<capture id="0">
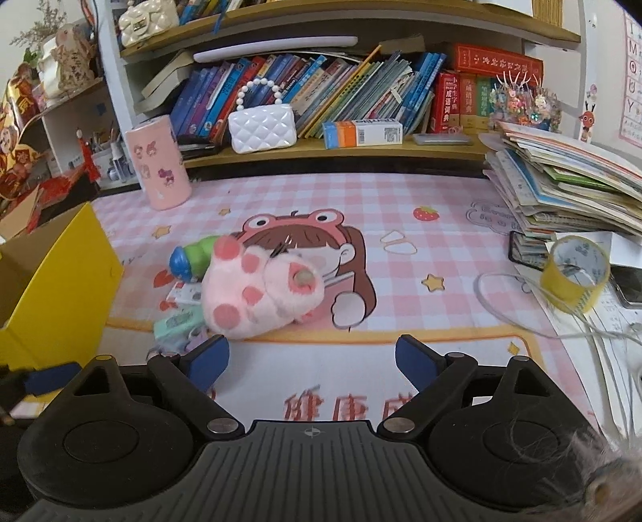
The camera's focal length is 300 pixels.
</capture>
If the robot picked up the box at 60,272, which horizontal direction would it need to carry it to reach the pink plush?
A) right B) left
A

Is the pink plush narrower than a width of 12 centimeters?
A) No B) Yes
B

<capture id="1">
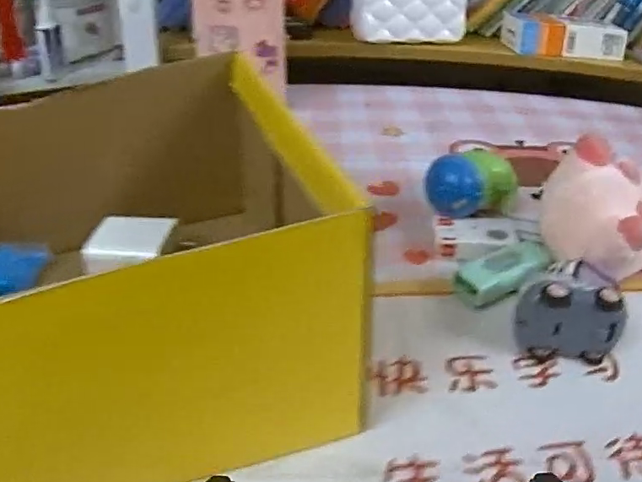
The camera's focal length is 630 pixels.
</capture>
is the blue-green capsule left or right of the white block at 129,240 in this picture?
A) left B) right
B

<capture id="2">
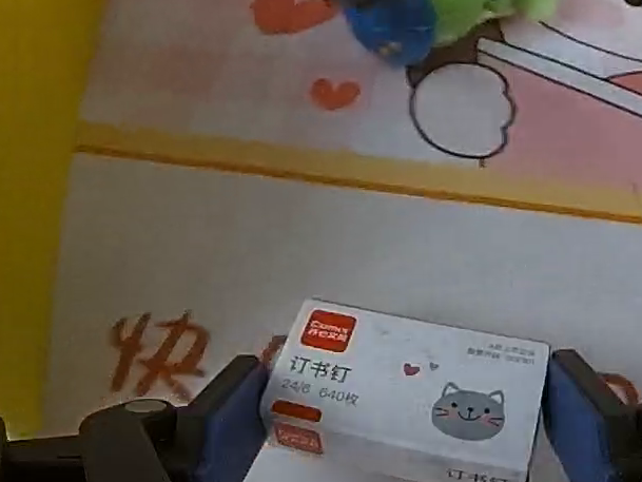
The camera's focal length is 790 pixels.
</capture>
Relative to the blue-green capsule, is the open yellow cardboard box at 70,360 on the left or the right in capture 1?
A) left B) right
A

